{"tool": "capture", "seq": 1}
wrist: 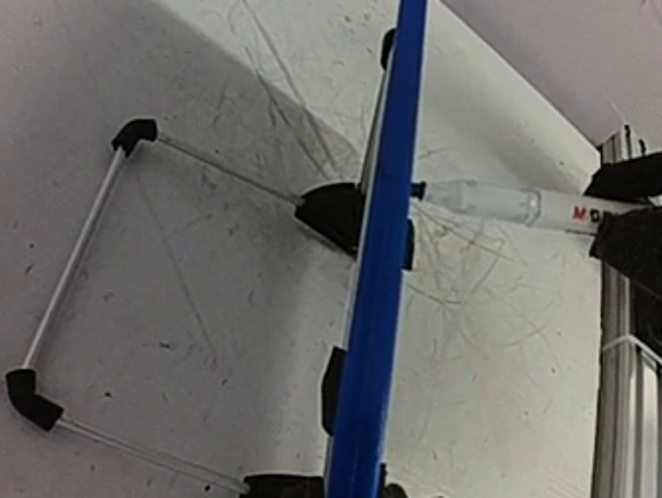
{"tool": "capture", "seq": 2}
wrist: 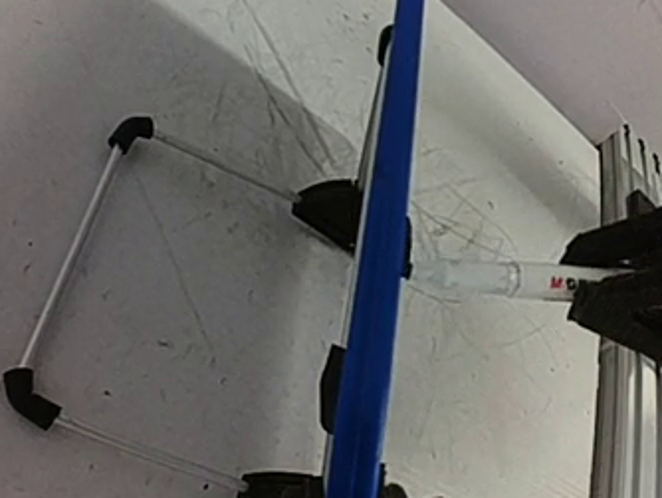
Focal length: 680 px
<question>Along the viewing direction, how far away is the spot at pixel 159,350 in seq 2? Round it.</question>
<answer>Roughly 28 cm.</answer>
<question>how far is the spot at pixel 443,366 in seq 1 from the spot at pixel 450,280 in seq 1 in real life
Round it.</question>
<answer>Roughly 6 cm.</answer>
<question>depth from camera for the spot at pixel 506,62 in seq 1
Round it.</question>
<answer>Roughly 64 cm.</answer>
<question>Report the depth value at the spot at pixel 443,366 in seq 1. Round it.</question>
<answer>Roughly 38 cm.</answer>
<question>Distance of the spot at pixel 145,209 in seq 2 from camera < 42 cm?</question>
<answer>Yes.</answer>
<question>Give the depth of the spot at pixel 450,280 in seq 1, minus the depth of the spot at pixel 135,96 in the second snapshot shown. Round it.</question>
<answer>8 cm.</answer>
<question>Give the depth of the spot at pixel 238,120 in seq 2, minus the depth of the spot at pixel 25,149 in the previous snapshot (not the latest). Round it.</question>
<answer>9 cm.</answer>
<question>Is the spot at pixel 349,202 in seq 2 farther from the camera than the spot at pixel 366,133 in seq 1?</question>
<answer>No.</answer>
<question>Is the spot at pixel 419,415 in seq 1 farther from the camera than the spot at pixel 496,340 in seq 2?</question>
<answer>No.</answer>
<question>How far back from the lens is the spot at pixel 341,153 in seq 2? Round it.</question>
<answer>Roughly 42 cm.</answer>
